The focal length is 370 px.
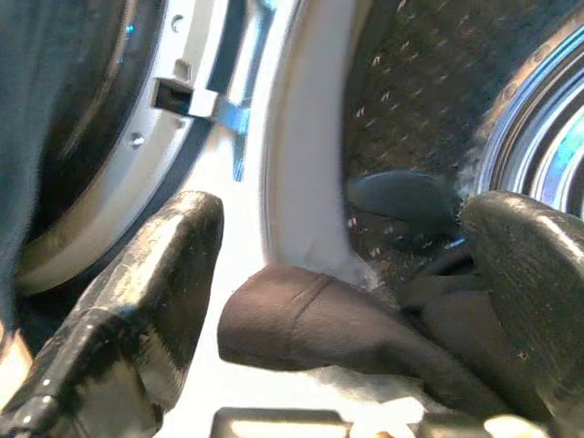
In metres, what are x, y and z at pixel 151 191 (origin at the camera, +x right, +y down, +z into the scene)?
(-0.091, -0.014, 0.238)

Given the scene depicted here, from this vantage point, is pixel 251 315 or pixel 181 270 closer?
pixel 181 270

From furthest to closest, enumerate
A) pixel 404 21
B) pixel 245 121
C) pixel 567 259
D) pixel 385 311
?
pixel 404 21, pixel 245 121, pixel 385 311, pixel 567 259

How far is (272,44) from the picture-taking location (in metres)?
0.227

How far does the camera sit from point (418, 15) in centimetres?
38.9

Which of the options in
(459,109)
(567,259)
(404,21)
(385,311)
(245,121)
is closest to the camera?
(567,259)

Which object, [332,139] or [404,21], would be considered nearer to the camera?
[332,139]

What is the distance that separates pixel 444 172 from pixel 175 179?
0.409 metres

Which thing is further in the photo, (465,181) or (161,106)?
(465,181)

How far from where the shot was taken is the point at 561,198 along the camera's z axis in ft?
1.870

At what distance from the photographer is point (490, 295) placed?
0.092m

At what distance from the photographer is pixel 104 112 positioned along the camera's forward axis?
23.4cm

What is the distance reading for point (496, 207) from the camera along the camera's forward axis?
86 millimetres

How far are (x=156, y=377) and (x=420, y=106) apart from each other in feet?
1.488

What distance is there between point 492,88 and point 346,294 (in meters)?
0.497

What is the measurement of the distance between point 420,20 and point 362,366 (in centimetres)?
39.2

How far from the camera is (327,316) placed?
0.129 metres

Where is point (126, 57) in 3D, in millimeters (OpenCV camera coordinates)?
(-106, -99, 233)

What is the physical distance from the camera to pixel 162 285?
6.1 centimetres

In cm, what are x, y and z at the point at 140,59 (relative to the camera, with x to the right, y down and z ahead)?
(-9.6, -9.6, 23.1)

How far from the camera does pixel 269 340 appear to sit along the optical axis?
0.129m

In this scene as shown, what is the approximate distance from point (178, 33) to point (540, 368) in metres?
0.237

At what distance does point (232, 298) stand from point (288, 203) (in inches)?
4.03
